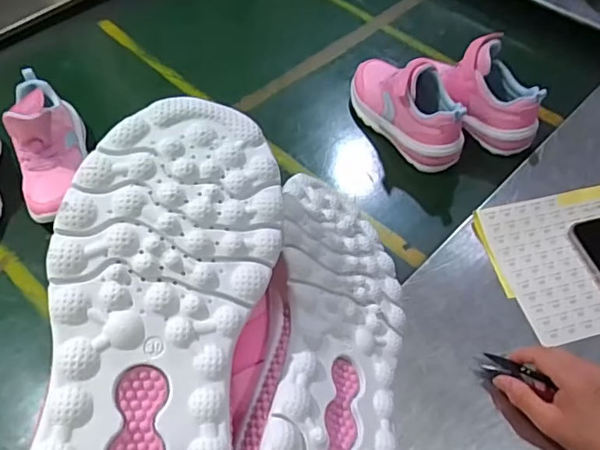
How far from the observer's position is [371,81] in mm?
728

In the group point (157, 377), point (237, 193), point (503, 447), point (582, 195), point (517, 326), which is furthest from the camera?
point (582, 195)

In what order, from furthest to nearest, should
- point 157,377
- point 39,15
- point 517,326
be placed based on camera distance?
point 39,15 → point 517,326 → point 157,377

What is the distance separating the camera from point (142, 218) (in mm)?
216

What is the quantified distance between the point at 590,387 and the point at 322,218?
0.31 meters

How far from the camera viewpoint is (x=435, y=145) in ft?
2.19

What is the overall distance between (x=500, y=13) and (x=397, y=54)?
194 mm

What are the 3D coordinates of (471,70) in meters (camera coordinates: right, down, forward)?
(0.219, -0.198, 0.675)

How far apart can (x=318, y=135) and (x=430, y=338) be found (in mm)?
333

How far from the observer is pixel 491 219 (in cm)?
60.0

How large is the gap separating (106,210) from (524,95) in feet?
1.96

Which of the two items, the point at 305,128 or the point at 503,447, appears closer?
the point at 503,447

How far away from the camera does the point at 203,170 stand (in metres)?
0.23

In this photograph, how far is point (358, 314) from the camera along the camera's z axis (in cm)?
27.6

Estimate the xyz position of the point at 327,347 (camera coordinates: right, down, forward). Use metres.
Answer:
(0.013, 0.059, 0.253)

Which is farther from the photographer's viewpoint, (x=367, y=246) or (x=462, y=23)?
(x=462, y=23)

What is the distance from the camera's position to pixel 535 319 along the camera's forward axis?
54.2cm

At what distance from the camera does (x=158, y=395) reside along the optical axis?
0.669 feet

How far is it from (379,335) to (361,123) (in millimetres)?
513

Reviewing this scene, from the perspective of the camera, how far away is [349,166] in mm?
708

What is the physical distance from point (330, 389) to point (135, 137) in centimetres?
14.3

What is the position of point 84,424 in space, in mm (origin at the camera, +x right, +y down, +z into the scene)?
(-77, 72, 190)

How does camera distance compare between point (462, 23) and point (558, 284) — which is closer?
point (558, 284)
